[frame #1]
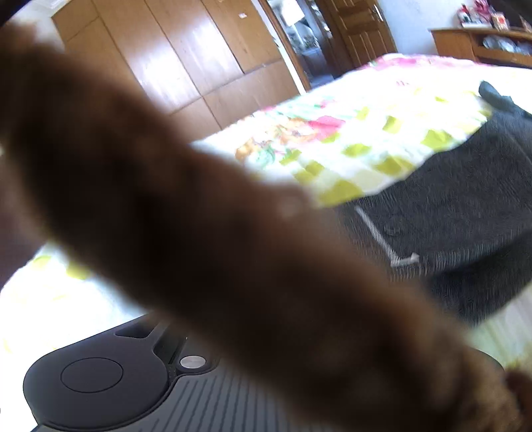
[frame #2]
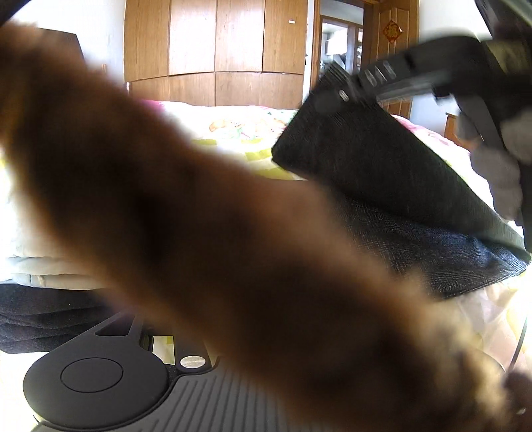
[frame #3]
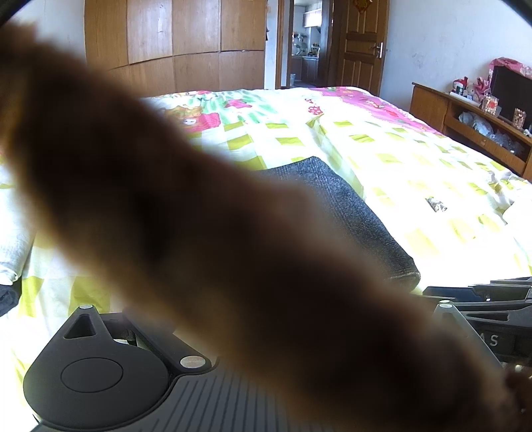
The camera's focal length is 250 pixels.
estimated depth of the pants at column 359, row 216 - 0.27 meters
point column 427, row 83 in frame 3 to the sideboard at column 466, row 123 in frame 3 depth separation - 0.56 meters
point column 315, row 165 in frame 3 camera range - 0.34 meters
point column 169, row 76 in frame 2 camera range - 1.77 meters
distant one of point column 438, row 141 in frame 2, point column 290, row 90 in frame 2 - point column 290, row 90 in frame 2
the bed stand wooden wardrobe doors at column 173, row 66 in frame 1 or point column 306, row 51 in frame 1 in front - the bed stand wooden wardrobe doors at column 173, row 66 in frame 1
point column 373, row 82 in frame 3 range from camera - 2.14 meters
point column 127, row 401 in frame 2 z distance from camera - 0.04 meters
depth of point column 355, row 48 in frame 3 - 2.17 meters
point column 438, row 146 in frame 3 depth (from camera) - 0.61 meters
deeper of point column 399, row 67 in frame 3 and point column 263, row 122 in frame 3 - point column 399, row 67 in frame 3
